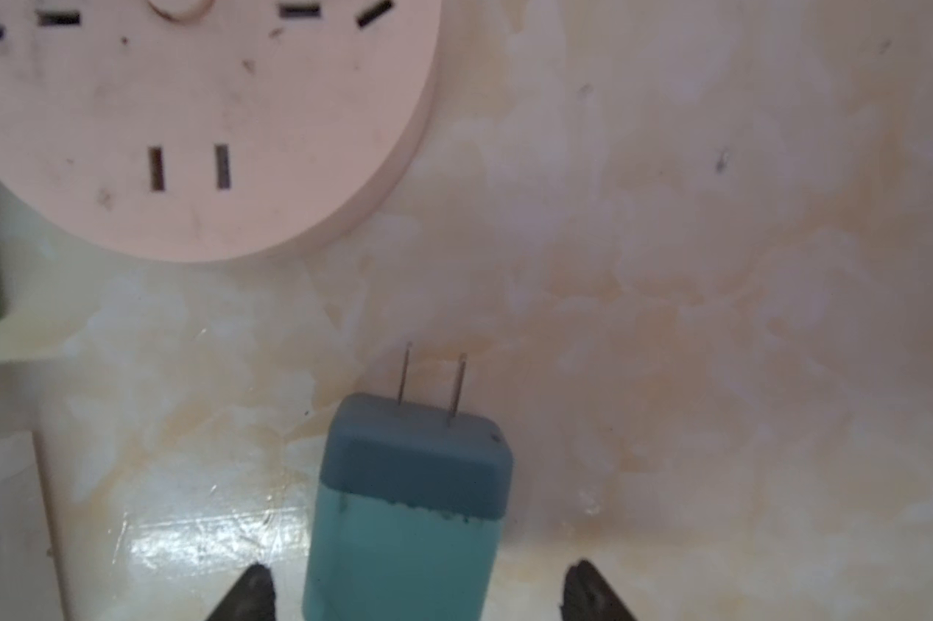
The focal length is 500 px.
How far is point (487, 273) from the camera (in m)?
0.127
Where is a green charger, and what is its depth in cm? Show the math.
Position in the image: (416, 469)
Endpoints: (319, 481), (504, 514)
Size in pixels = √((504 − 319)² + (514 − 481)²) = 188 px
Real size ≈ 4.0 cm
Distance = focal length × real size / size in pixels = 500 × 4.0 / 188 = 10.6 cm
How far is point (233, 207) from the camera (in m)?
0.096
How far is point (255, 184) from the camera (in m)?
0.096
